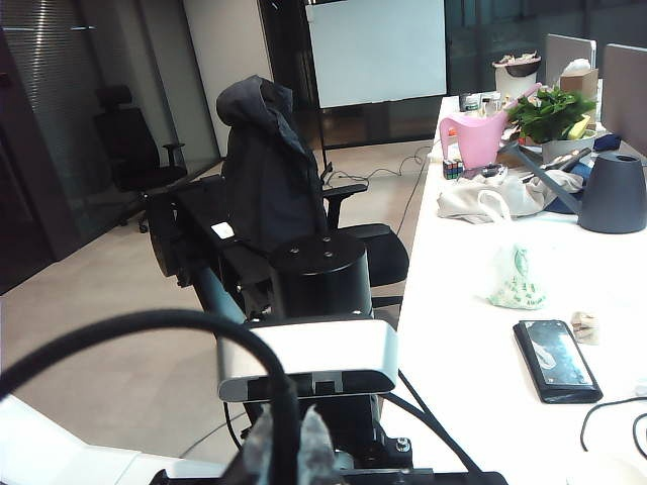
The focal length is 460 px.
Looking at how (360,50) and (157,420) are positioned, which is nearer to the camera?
(157,420)

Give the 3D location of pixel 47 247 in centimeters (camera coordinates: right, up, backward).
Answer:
(-223.3, -4.7, -365.5)

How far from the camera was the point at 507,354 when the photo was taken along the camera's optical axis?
2.411ft

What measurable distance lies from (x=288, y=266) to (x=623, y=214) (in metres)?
1.042

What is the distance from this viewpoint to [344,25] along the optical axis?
12.310 feet

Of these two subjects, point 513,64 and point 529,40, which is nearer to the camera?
point 513,64

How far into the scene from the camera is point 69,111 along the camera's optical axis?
3775 mm

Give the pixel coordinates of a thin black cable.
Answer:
[121,327]

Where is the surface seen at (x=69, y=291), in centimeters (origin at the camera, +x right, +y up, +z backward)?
(-176.8, -34.3, -314.2)

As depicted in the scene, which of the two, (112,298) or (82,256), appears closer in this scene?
(112,298)

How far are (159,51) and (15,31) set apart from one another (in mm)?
1580

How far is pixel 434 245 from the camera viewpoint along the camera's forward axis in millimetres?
1137

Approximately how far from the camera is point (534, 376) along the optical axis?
26.46 inches

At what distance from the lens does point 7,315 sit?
2939 mm

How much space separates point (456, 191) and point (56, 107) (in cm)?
357.3

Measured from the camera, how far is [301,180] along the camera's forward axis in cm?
161.3

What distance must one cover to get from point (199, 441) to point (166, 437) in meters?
0.149

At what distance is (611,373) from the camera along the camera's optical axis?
0.676 m
